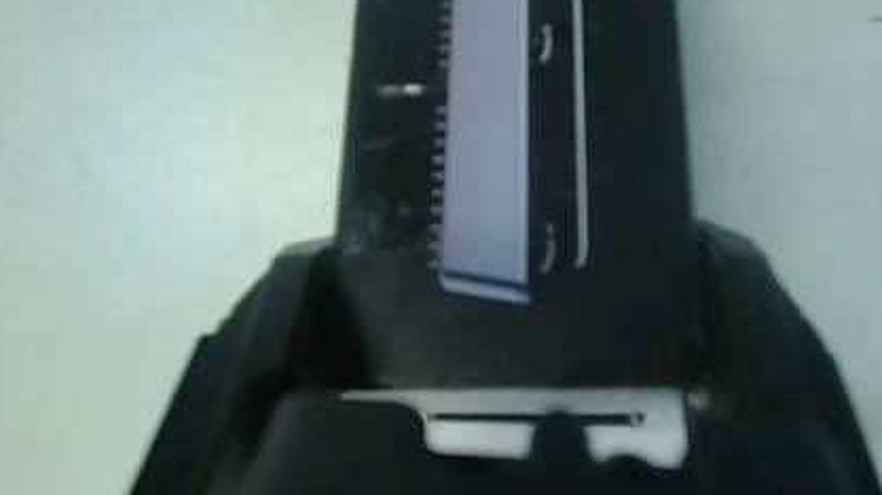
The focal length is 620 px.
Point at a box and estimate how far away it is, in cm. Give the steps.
Pixel: (515, 240)
Edge pixels: (350, 95), (680, 95)
Apparent size = 680 − 350 = 330 px
Real size ≈ 5.6 cm
Depth = focal length × real size ÷ apparent size = 620 × 5.6 ÷ 330 = 10.5 cm
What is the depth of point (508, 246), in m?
0.099
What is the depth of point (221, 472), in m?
0.068
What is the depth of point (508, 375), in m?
0.094
